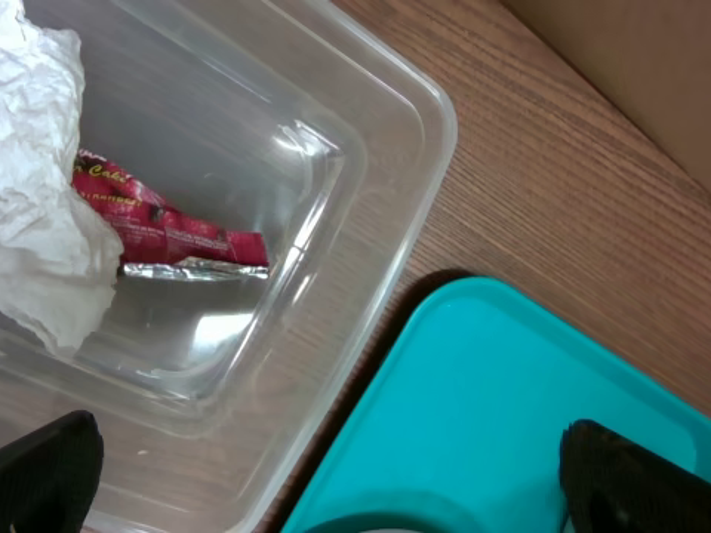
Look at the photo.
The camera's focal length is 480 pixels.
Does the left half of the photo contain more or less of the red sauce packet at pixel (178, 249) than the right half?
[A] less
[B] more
B
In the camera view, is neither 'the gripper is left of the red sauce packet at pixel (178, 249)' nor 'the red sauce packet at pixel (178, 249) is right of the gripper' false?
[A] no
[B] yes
A
